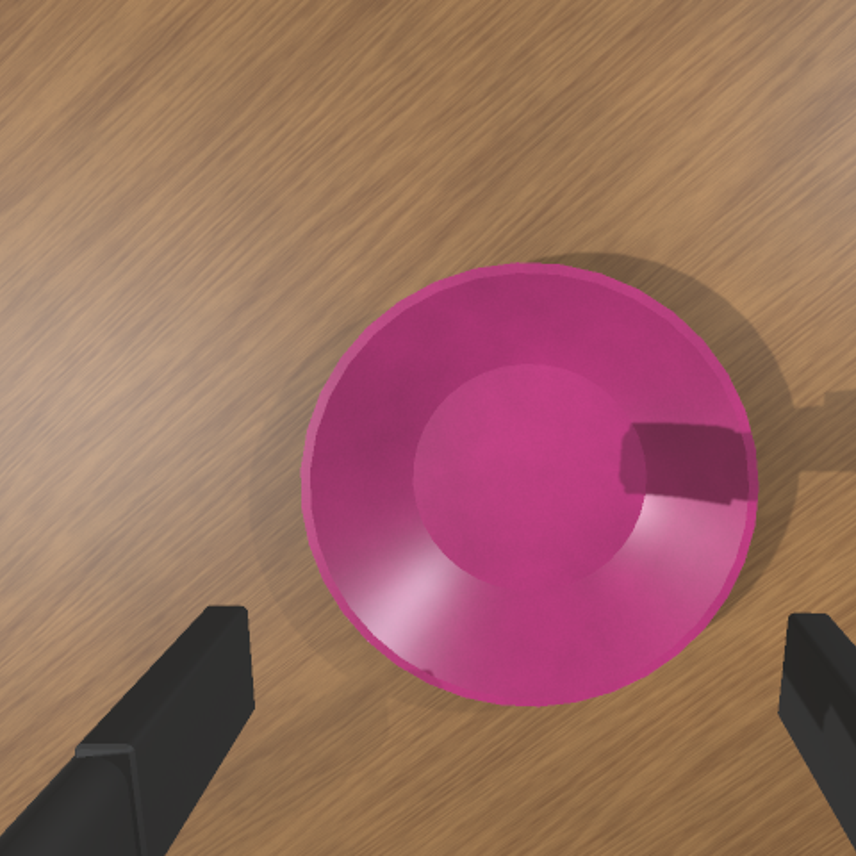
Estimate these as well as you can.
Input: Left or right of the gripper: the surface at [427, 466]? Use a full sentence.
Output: To grasp the surface at [427, 466], the jaws have to slide left.
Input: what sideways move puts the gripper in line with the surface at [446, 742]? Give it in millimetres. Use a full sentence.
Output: Laterally, the surface at [446, 742] lies away from the gripper tips by 28 millimetres left.
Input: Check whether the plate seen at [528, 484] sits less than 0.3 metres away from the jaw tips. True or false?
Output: true
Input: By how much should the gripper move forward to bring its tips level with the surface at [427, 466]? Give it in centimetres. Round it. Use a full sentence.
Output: Moving straight along its axis, the tool tip reaches the level of the surface at [427, 466] after 11 centimetres.
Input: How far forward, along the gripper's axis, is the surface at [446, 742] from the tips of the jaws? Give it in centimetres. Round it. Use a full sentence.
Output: Along where the gripper points, the separation between its tips and the surface at [446, 742] is 11 centimetres.
